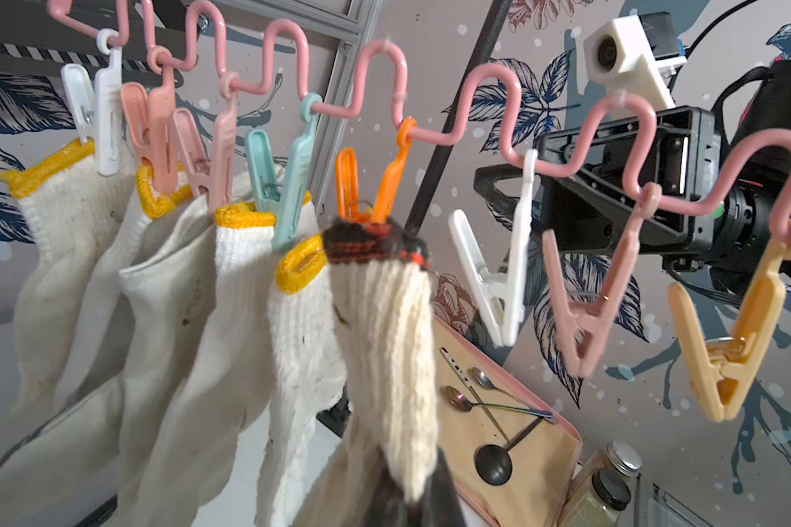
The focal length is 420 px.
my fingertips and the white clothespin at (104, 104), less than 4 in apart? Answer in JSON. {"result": false}
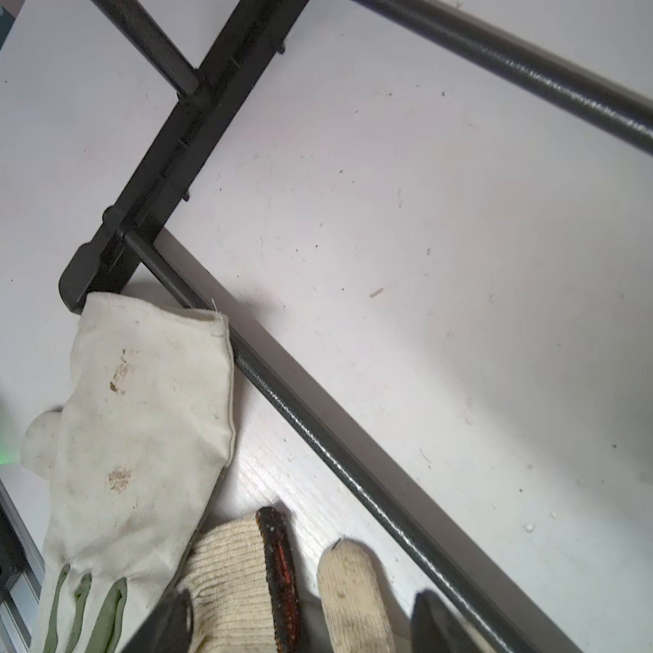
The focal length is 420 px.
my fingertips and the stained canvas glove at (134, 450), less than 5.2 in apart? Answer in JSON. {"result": false}
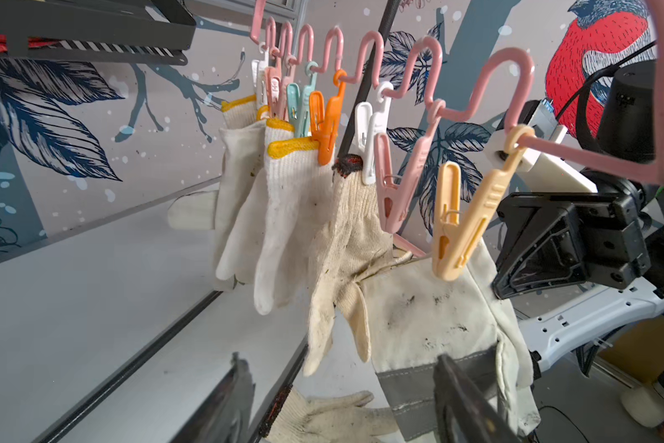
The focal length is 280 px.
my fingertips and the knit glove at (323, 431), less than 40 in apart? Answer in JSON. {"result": true}
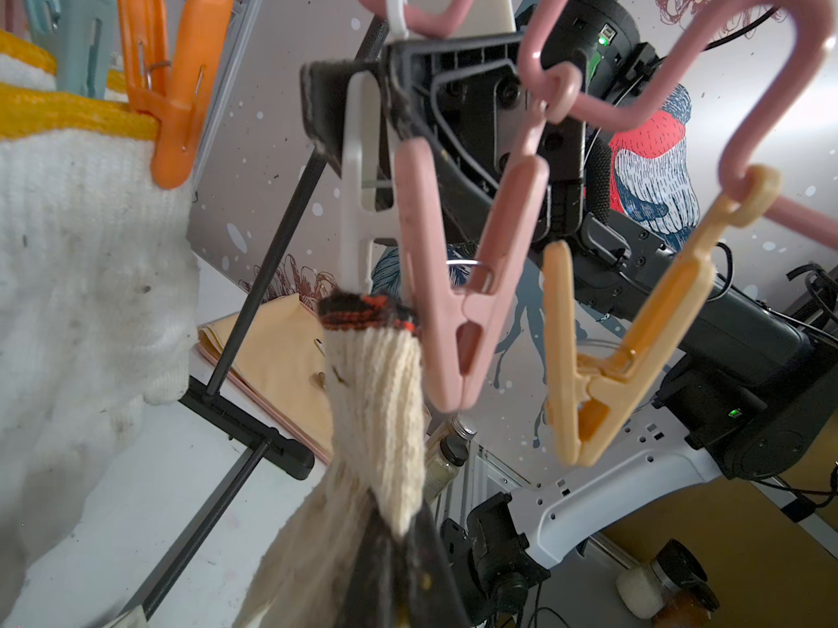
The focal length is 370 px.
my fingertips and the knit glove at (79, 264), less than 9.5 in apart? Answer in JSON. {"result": true}
